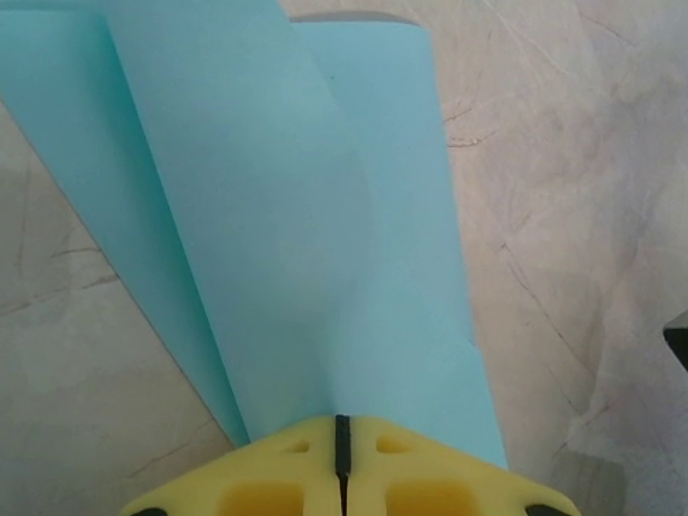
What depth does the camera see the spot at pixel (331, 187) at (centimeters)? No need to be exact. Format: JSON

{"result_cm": 9}

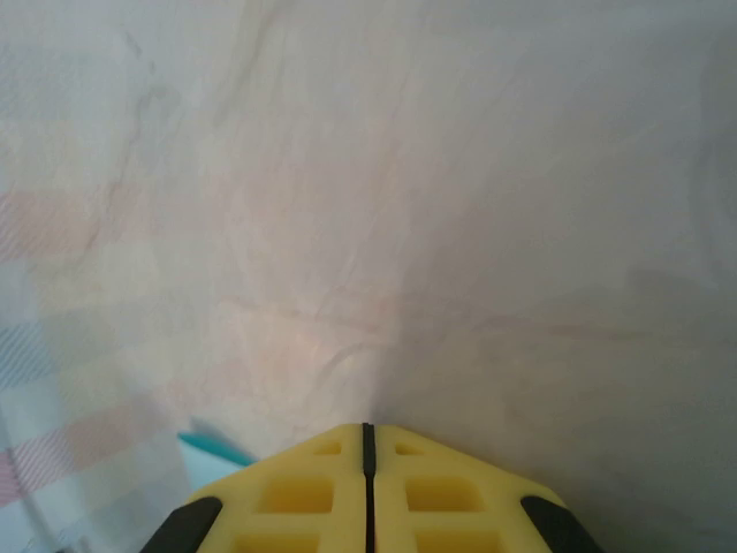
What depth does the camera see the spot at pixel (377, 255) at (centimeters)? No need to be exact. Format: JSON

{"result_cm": 8}

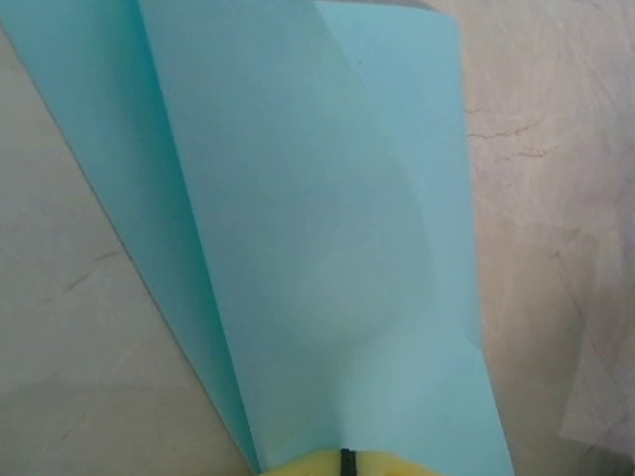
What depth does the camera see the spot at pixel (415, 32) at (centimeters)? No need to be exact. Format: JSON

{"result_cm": 11}

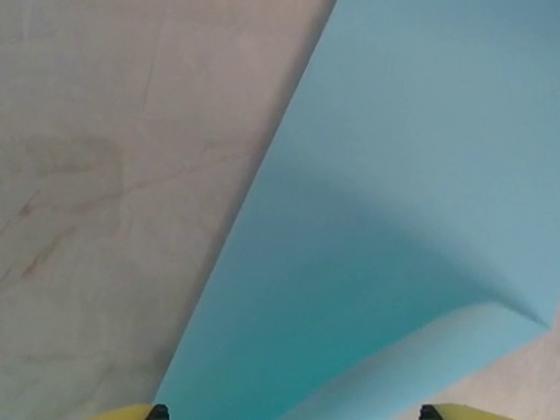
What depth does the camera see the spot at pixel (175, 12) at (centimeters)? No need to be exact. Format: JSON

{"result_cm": 12}

